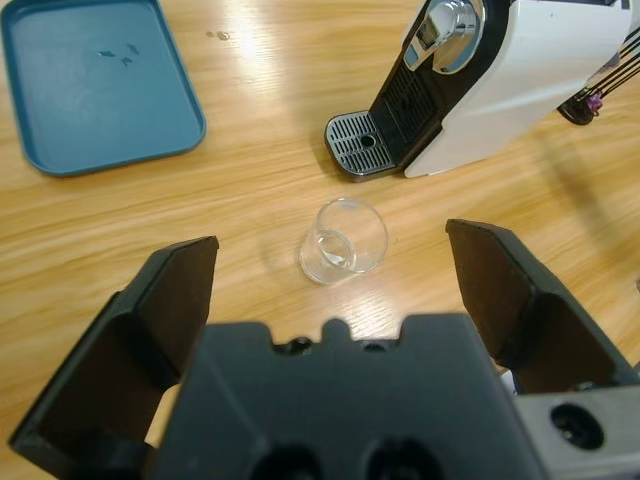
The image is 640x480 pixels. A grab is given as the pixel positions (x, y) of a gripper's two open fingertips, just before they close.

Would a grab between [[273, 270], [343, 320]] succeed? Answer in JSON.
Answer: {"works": false, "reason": "misses"}

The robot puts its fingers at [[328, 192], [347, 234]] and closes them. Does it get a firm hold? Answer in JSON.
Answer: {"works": true}

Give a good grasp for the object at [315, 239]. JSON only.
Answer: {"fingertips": [[310, 213], [388, 253]]}

